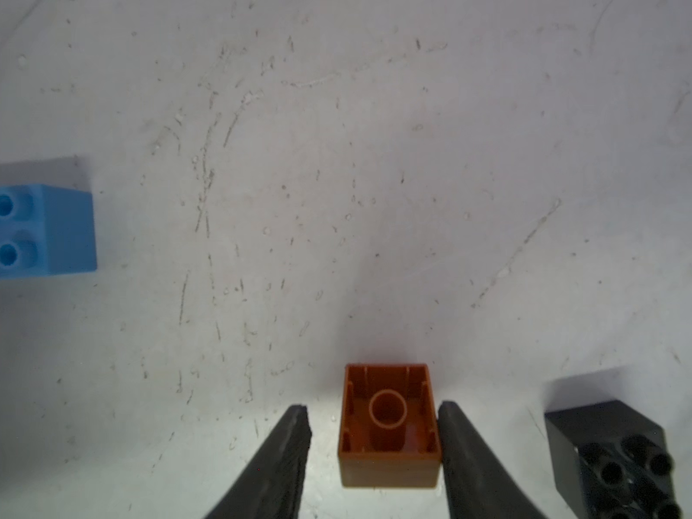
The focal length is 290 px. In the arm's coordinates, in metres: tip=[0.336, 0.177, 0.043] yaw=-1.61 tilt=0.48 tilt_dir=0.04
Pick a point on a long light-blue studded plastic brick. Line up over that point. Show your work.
Long light-blue studded plastic brick: at (27, 233)
Spot straight below the gripper: (372, 419)
Gap right in the image: about -0.124 m
Gap up in the image: about 0.056 m
Image right, in the arm's axes = (cos(yaw), sin(yaw)) = (cos(-1.61), sin(-1.61)) = (-0.039, -0.999)
Image up, in the arm's axes = (-sin(yaw), cos(yaw)) = (0.999, -0.039)
Move = gap right * image right + gap up * image up = -0.124 * (-0.039, -0.999) + 0.056 * (0.999, -0.039) = (0.061, 0.122) m
New position = tip + move = (0.336, 0.177) + (0.061, 0.122) = (0.397, 0.299) m
Length of the move = sqrt(0.061^2 + 0.122^2) = 0.136 m
Already lined up (within 0.02 m)? 0.136 >= 0.02, so no
